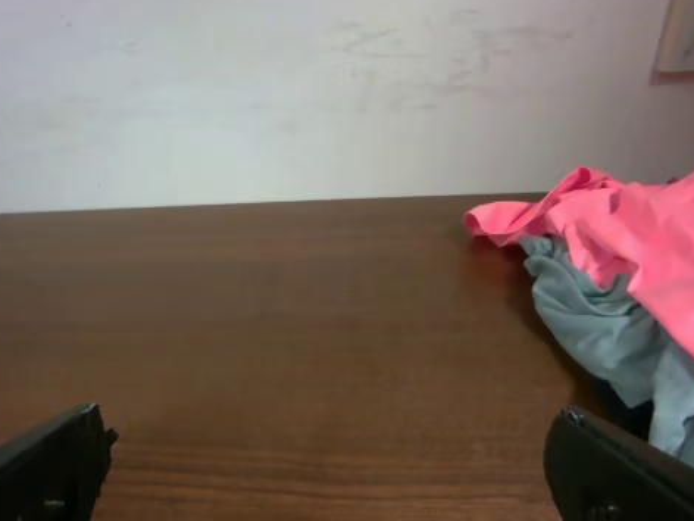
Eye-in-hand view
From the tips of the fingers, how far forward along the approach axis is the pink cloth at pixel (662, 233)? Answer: 26.2 cm
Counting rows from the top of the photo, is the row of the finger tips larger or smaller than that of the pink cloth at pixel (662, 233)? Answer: larger
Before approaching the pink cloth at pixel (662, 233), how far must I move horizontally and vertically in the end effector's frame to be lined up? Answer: right: 25.2 cm, down: 6.2 cm
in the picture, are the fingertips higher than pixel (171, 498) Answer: yes
